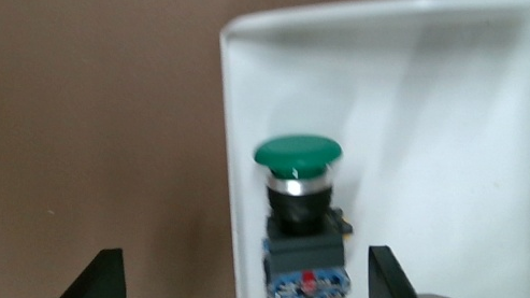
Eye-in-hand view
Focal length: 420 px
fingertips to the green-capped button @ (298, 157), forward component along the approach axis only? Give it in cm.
6.2 cm.

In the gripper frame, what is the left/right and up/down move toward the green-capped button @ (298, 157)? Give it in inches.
1.0 in right, 0.9 in up.

